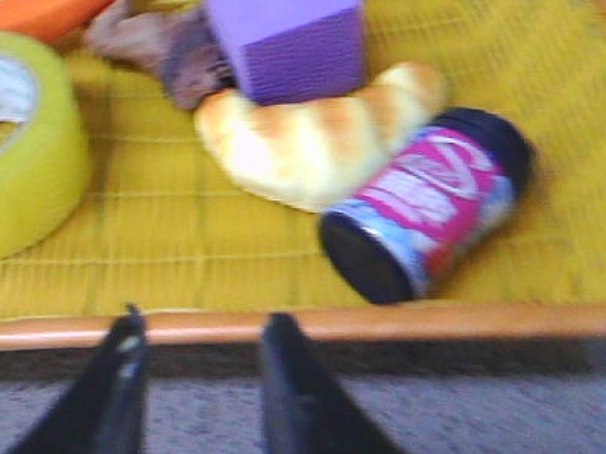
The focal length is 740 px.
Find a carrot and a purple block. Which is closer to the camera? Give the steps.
Carrot: pixel (47, 11), depth ≈ 40.7 cm
Purple block: pixel (284, 11), depth ≈ 34.3 cm
Depths: 34.3 < 40.7
Answer: purple block
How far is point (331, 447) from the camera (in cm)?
7.6
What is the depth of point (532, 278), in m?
0.296
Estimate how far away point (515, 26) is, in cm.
36.2
